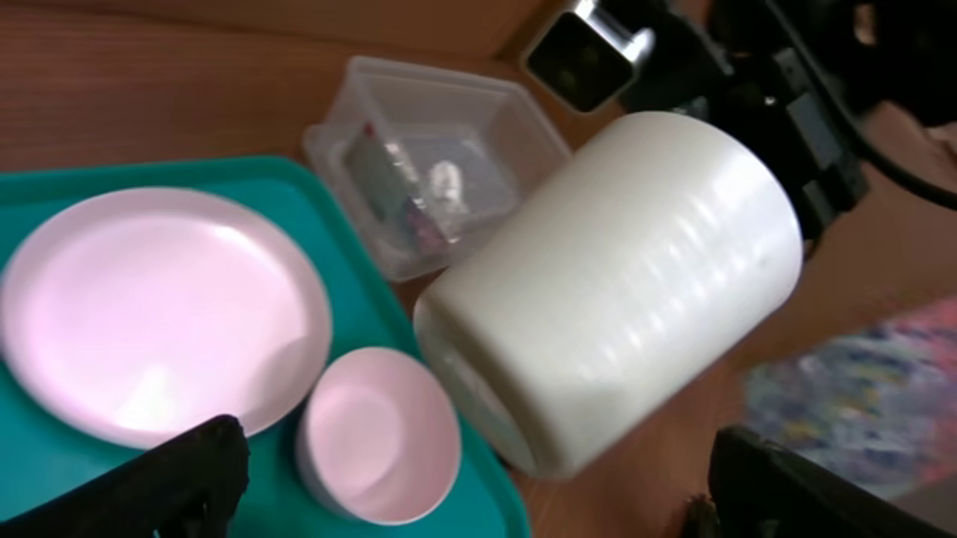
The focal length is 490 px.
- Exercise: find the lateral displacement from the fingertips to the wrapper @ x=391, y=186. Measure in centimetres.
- 8.1 centimetres left
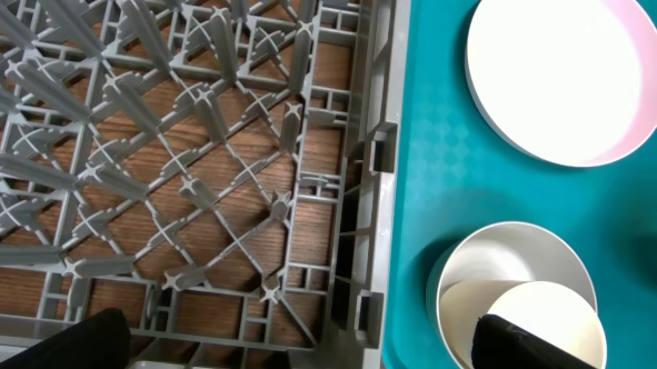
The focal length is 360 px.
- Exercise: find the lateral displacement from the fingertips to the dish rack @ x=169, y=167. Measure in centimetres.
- 9.9 centimetres left
